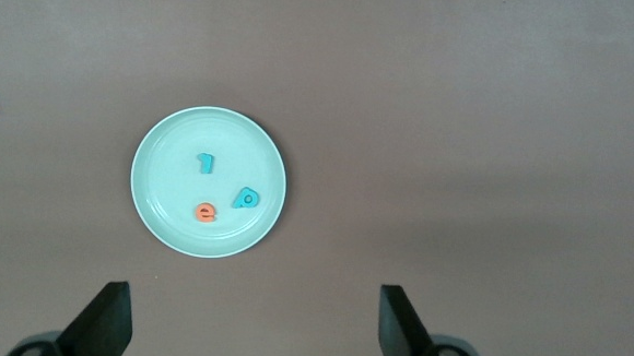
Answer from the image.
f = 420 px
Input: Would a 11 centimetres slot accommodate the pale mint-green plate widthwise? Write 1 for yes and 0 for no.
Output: 0
